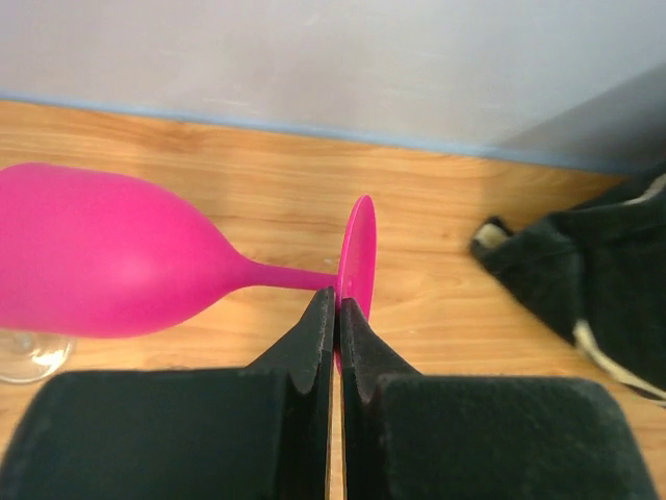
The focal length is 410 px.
(1) Give me the range from the camera to the surface at (631, 23). Report lengths in centimetres. Say it as you would aloud.
Solution: twenty-nine centimetres
(2) How far is the surface at (209, 329) away from the surface at (295, 283)? Report lengths in centimetres. Say it as you would aloud.
Solution: twenty-three centimetres
(3) Length of the straight line joining the surface at (631, 23) and the surface at (332, 158)? Report lengths in centimetres. Say it as you would aloud.
Solution: twenty-seven centimetres
